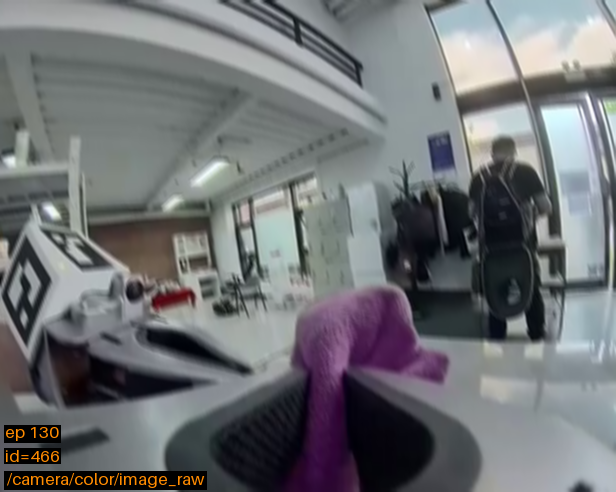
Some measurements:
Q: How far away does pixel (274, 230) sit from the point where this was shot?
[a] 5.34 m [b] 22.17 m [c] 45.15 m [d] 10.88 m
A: a
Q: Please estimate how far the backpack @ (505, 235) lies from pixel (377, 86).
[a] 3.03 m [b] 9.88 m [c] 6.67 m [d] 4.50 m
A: a
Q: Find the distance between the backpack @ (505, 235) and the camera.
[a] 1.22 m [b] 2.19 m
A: a
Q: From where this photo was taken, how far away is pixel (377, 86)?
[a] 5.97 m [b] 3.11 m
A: b
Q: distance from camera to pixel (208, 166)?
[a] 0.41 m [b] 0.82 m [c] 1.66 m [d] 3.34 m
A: d
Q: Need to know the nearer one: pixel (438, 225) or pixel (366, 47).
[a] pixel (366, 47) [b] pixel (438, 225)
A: b
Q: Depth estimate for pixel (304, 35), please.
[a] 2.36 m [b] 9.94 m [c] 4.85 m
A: a
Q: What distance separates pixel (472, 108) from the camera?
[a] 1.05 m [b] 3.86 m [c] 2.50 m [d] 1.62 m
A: c
